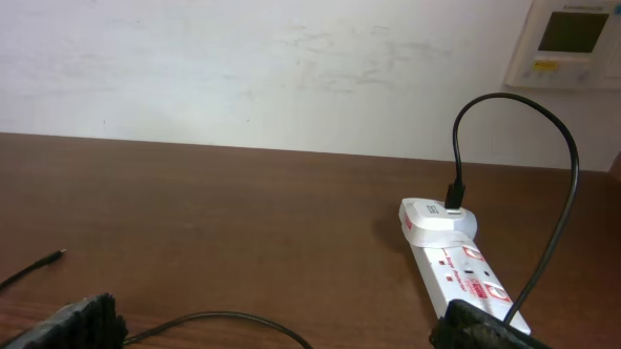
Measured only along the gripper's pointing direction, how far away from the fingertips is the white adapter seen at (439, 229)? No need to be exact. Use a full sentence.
To be level with the white adapter seen at (439, 229), the gripper must still advance 0.23 meters.
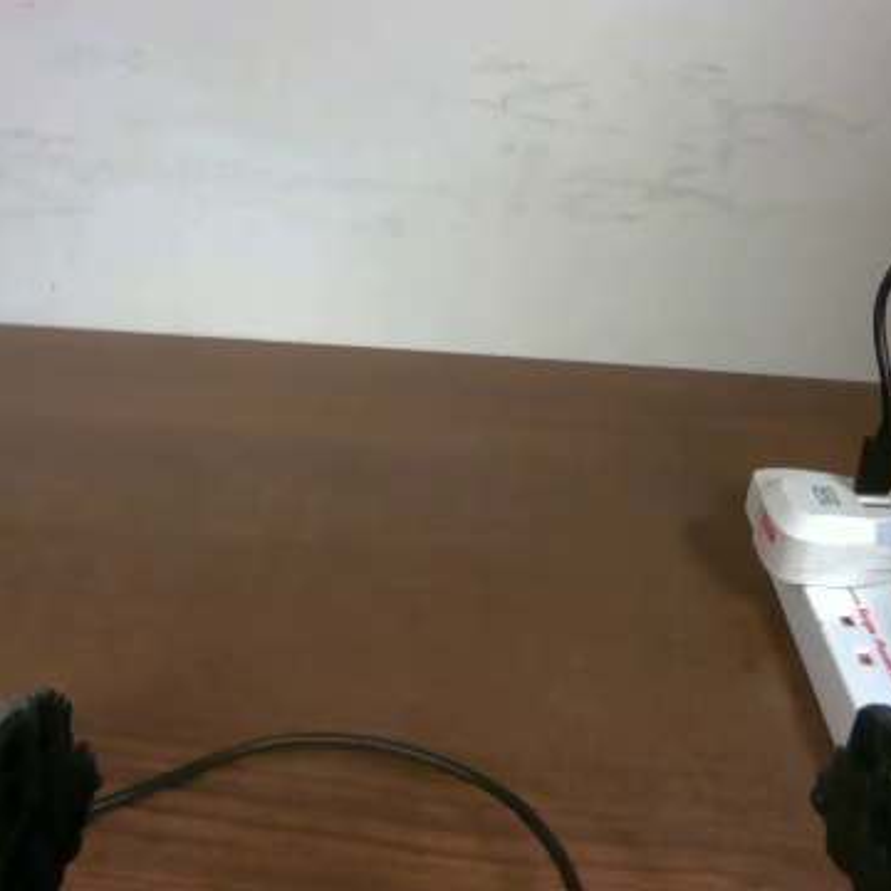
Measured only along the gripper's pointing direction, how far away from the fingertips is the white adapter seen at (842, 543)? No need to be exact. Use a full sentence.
To be level with the white adapter seen at (842, 543), the gripper must still advance 0.22 meters.
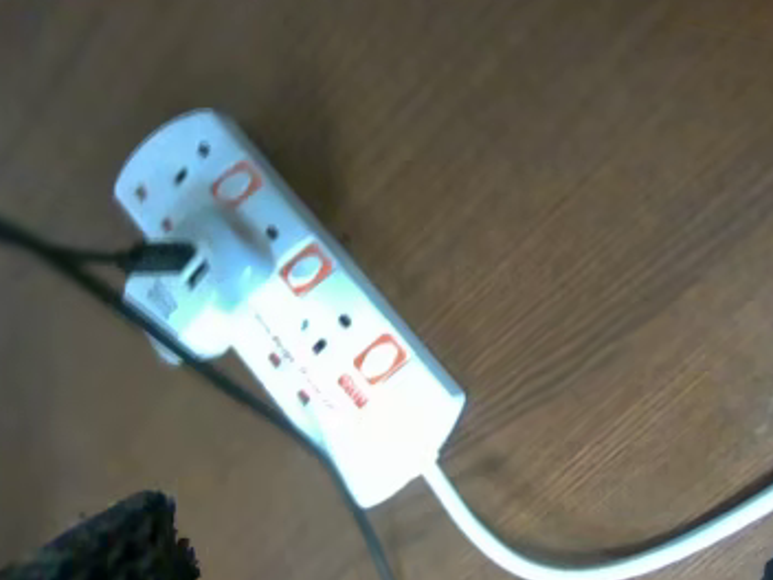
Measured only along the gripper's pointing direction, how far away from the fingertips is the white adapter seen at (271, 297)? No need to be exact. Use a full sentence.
To be level with the white adapter seen at (271, 297), the gripper must still advance 0.22 meters.
